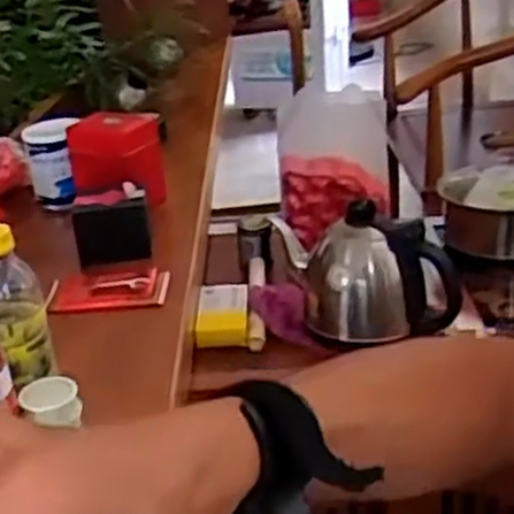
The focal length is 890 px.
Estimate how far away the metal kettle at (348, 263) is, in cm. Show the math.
Edge pixels: (256, 295), (463, 295)
Physical size ≈ 24.5 cm
Size in pixels = 463 − 256 = 207 px
Distance from the camera = focal length × physical size / size in pixels = 890 × 24.5 / 207 = 105.3 cm
